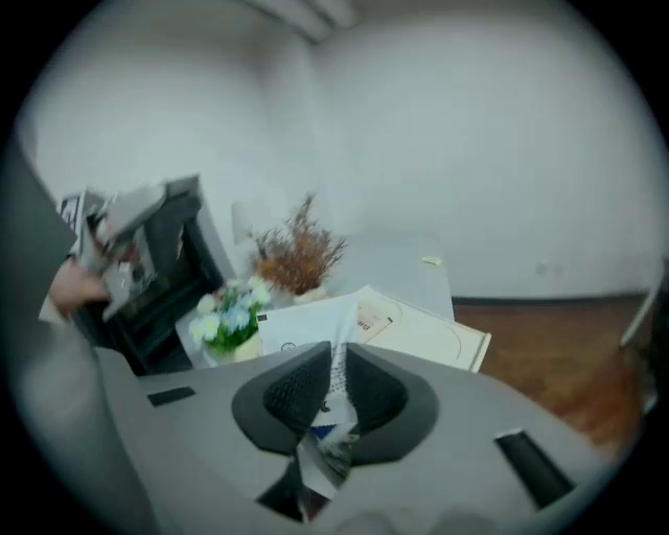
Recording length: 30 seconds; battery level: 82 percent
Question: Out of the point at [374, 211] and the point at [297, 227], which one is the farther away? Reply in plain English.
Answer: My answer is the point at [374, 211].

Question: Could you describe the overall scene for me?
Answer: A wide, round view from a gripper shows a corner of a room with plain pale walls and a brown floor. On a light table there are pale flowers, a reddish-brown dried plant and some flat white and cream items. To the left, a hand is near another gripper-like device in front of something black.

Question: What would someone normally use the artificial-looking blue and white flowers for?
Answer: Decorating a room or table

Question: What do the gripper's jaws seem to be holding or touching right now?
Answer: The dark jaws appear to be gripping a white packet or sheet with some printing on it.

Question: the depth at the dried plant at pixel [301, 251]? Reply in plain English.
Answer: Looks like 320 mm.

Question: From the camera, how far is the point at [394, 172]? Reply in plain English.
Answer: Estimated at 890 mm.

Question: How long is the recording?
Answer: The recording is 30 seconds long.

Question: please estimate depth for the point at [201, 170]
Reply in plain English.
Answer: 610 mm from the camera.

